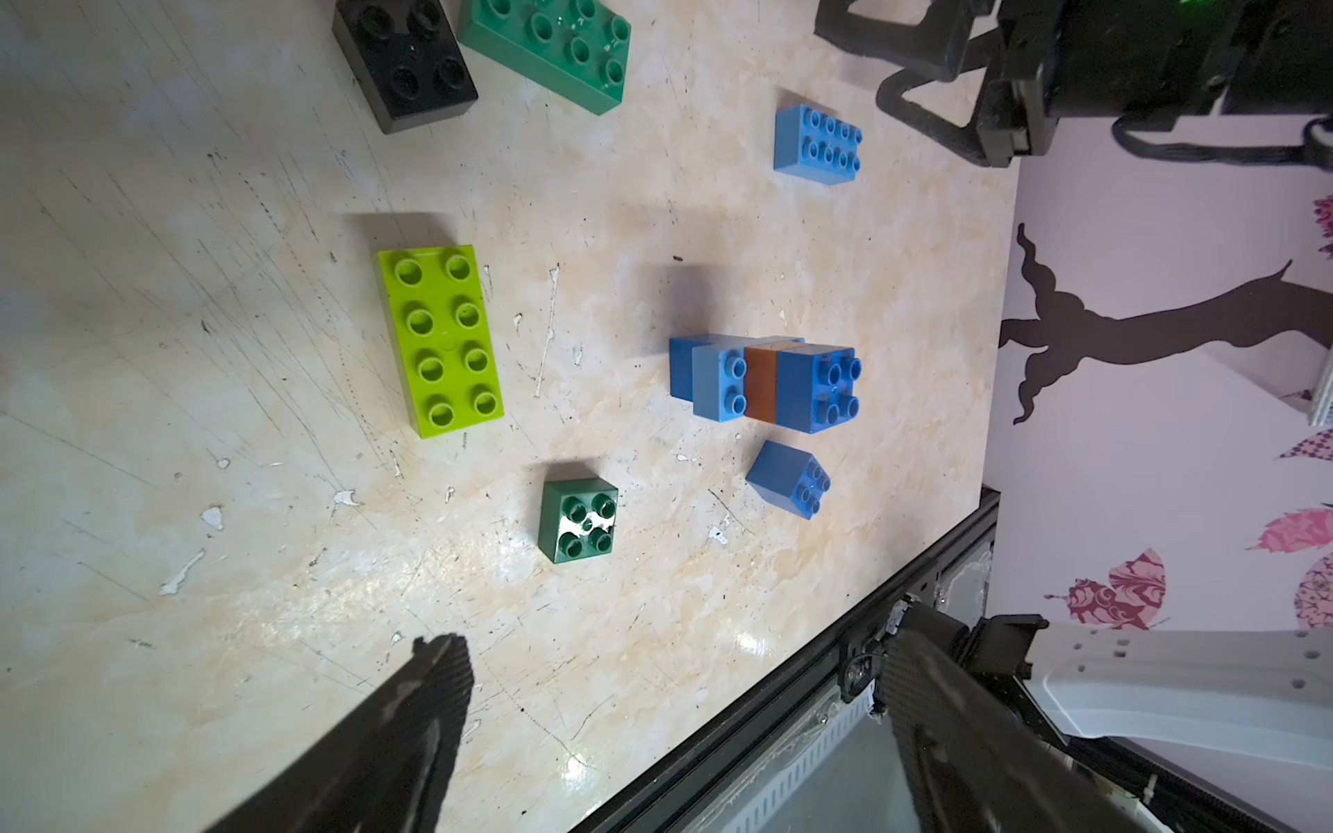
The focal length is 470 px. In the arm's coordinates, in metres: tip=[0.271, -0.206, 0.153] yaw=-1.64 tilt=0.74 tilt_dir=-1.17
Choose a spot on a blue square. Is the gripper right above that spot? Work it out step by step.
Blue square: at (816, 368)
Spot straight below the gripper: (469, 482)
Offset right in the picture ≈ 0.112 m
Offset up in the picture ≈ 0.046 m
Picture right, in the arm's axes = (cos(yaw), sin(yaw)) = (cos(-1.64), sin(-1.64)) = (-0.069, -0.998)
Picture up, in the arm's axes = (-sin(yaw), cos(yaw)) = (0.998, -0.069)
Move = offset right · picture right + offset up · picture up = 0.112 · (-0.069, -0.998) + 0.046 · (0.998, -0.069) = (0.038, -0.115) m
Goal = tip + move = (0.271, -0.206) + (0.038, -0.115) = (0.309, -0.321) m
Length of the move = √(0.038² + (-0.115)²) = 0.121 m
Lined up (within 0.02 m)? 0.121 ≥ 0.02, so no
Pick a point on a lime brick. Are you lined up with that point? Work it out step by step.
Lime brick: at (432, 284)
Spot straight below the gripper: (469, 482)
Offset right in the picture ≈ -0.013 m
Offset up in the picture ≈ 0.076 m
Picture right, in the arm's axes = (cos(yaw), sin(yaw)) = (cos(-1.64), sin(-1.64)) = (-0.069, -0.998)
Picture up, in the arm's axes = (-sin(yaw), cos(yaw)) = (0.998, -0.069)
Move = offset right · picture right + offset up · picture up = -0.013 · (-0.069, -0.998) + 0.076 · (0.998, -0.069) = (0.077, 0.008) m
Goal = tip + move = (0.271, -0.206) + (0.077, 0.008) = (0.348, -0.198) m
Length of the move = √(0.077² + 0.008²) = 0.077 m
Lined up (within 0.02 m)? 0.077 ≥ 0.02, so no
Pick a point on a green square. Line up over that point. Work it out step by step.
Green square: at (580, 507)
Spot straight below the gripper: (469, 482)
Offset right in the picture ≈ 0.043 m
Offset up in the picture ≈ -0.016 m
Picture right, in the arm's axes = (cos(yaw), sin(yaw)) = (cos(-1.64), sin(-1.64)) = (-0.069, -0.998)
Picture up, in the arm's axes = (-sin(yaw), cos(yaw)) = (0.998, -0.069)
Move = offset right · picture right + offset up · picture up = 0.043 · (-0.069, -0.998) + (-0.016) · (0.998, -0.069) = (-0.019, -0.042) m
Goal = tip + move = (0.271, -0.206) + (-0.019, -0.042) = (0.252, -0.248) m
Length of the move = √((-0.019)² + (-0.042)²) = 0.046 m
Already lined up (within 0.02 m)? 0.046 ≥ 0.02, so no
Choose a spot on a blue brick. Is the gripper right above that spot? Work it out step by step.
Blue brick: at (816, 143)
Spot straight below the gripper: (469, 482)
Offset right in the picture ≈ 0.209 m
Offset up in the picture ≈ 0.165 m
Picture right, in the arm's axes = (cos(yaw), sin(yaw)) = (cos(-1.64), sin(-1.64)) = (-0.069, -0.998)
Picture up, in the arm's axes = (-sin(yaw), cos(yaw)) = (0.998, -0.069)
Move = offset right · picture right + offset up · picture up = 0.209 · (-0.069, -0.998) + 0.165 · (0.998, -0.069) = (0.150, -0.220) m
Goal = tip + move = (0.271, -0.206) + (0.150, -0.220) = (0.421, -0.426) m
Length of the move = √(0.150² + (-0.220)²) = 0.266 m
Lined up (within 0.02 m)? 0.266 ≥ 0.02, so no
